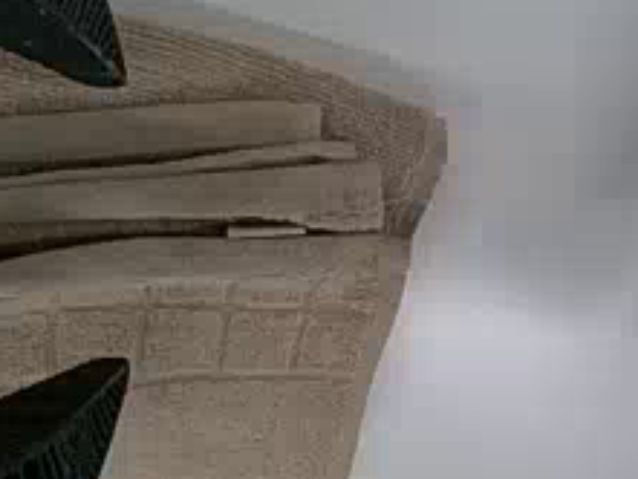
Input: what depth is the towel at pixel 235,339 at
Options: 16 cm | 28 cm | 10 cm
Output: 28 cm
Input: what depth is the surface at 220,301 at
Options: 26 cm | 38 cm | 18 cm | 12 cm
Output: 26 cm
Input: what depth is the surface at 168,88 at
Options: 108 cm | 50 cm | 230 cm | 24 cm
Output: 24 cm
